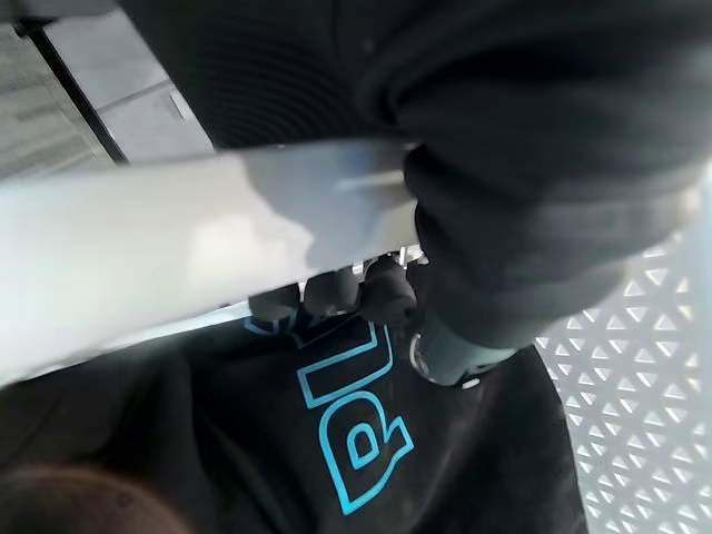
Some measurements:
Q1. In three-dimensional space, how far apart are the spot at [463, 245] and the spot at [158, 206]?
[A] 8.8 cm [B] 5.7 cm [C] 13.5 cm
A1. [B] 5.7 cm

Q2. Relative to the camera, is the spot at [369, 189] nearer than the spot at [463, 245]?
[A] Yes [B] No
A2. [B] No

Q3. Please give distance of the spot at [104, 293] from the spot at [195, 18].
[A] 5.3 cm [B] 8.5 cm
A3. [A] 5.3 cm

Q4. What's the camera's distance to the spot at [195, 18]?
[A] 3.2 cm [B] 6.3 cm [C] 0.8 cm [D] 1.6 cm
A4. [B] 6.3 cm

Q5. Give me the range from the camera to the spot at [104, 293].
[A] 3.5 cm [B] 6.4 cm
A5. [B] 6.4 cm

